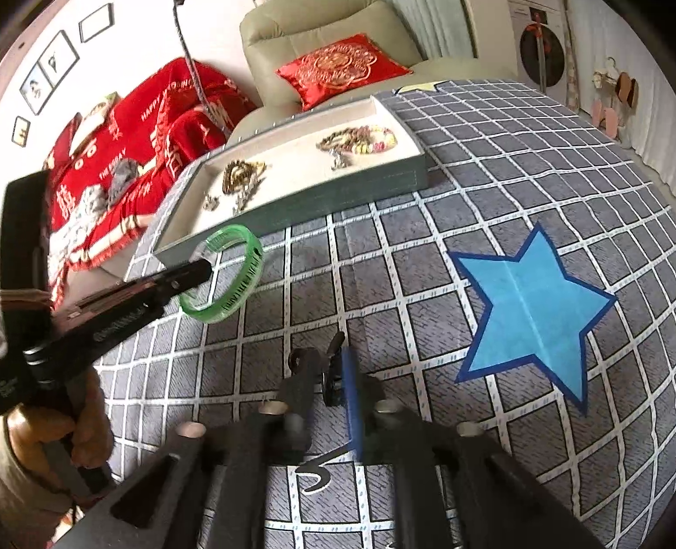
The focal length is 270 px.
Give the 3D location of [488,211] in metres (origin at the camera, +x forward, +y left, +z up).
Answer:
(0.183, -0.119, 0.051)

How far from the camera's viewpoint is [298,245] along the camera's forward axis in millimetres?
222

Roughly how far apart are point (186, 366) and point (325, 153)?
0.890 feet

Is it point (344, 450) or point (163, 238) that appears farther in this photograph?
point (163, 238)

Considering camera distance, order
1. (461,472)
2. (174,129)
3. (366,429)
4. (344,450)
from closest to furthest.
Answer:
(461,472)
(366,429)
(344,450)
(174,129)

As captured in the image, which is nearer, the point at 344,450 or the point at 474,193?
the point at 344,450

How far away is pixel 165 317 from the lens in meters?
0.227

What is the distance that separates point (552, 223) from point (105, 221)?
157.6cm

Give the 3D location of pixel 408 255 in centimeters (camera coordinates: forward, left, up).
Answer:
(18.2, -4.9, 1.4)

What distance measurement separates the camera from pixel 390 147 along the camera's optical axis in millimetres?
270

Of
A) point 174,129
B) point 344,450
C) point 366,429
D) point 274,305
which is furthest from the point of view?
point 174,129

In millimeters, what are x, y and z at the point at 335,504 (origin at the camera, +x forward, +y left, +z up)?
(102, 0, -120)

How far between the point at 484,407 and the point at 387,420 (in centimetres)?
7.5

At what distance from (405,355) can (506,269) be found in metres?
0.089

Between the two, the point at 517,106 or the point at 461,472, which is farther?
the point at 517,106

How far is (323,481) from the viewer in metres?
0.112

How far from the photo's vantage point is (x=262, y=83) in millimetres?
965

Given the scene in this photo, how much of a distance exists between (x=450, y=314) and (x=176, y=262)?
269 mm

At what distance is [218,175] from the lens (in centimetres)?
38.0

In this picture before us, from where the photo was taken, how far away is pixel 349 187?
0.689 feet

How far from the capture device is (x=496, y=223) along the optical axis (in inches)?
6.86

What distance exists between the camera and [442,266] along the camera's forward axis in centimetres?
16.9

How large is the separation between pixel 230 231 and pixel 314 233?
0.070 m
